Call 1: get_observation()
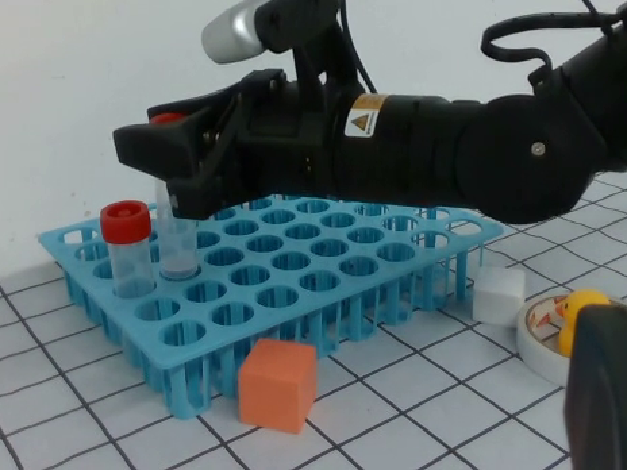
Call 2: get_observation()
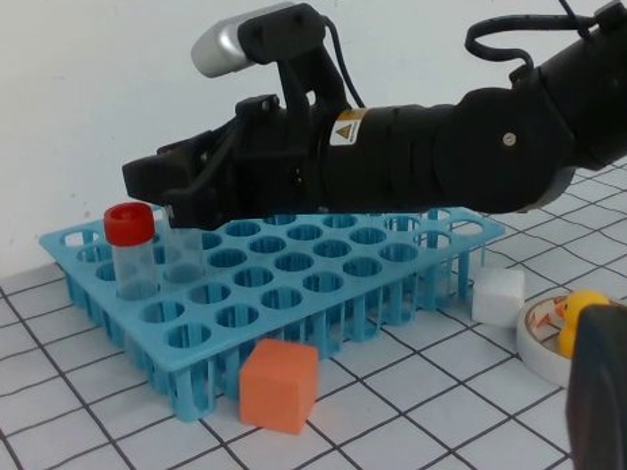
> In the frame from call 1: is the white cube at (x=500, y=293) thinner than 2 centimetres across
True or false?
False.
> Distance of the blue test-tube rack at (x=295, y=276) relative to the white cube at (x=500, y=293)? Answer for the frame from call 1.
15.2 centimetres.
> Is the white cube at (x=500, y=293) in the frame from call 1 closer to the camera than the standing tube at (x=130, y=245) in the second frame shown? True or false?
False.
